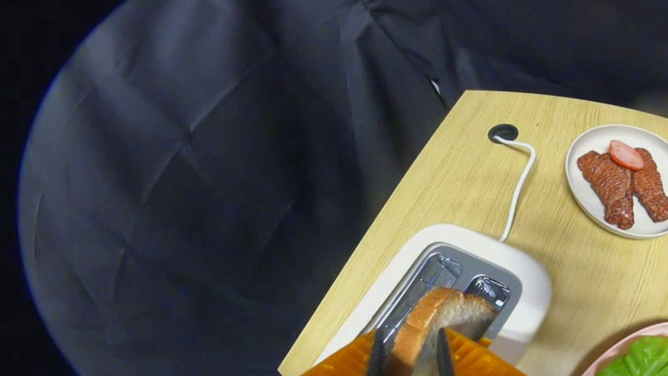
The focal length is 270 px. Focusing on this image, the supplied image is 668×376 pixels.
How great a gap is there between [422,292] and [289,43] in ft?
2.635

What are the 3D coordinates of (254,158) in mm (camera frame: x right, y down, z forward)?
(-229, -98, 750)

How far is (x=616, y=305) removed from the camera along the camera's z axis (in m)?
0.145

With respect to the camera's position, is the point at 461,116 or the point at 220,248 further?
the point at 220,248

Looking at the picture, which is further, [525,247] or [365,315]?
[525,247]

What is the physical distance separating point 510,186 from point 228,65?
0.738m

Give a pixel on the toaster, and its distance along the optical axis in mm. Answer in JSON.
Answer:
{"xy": [529, 286], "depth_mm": 122}

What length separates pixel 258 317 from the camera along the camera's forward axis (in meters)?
0.777

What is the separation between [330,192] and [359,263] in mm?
483

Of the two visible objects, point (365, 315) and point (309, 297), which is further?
point (309, 297)

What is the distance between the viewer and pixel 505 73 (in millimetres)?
612

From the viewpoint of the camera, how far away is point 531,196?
30.8 centimetres

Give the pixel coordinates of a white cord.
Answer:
(516, 195)

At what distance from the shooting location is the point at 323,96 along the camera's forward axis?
31.48 inches

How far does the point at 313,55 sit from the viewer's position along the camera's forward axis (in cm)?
72.4

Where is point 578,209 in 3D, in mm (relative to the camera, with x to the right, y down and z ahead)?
(310, 21, 246)

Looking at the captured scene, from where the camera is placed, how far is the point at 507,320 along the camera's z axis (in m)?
0.119

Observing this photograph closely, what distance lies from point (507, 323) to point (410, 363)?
0.231 feet

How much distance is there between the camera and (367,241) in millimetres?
473

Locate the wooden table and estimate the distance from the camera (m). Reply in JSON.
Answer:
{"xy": [603, 277], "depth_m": 0.176}
